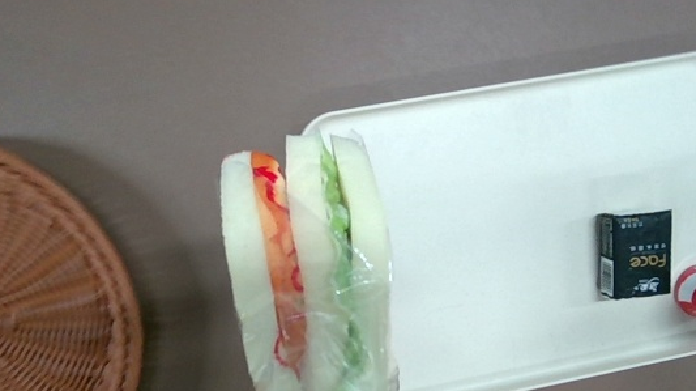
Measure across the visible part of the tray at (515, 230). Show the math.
Physical size: about 26.9 cm
Edges: (517, 83), (579, 379)
Apparent size = sqrt((579 - 517)^2 + (379 - 83)^2) = 302 px
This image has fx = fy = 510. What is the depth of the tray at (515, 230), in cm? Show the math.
Depth = focal length * physical size / apparent size = 510 * 26.9 / 302 = 45.4 cm
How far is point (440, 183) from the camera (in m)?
0.426
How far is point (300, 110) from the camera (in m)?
0.411
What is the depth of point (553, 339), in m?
0.455
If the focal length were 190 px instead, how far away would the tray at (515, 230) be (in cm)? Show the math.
Depth = focal length * physical size / apparent size = 190 * 26.9 / 302 = 16.9 cm
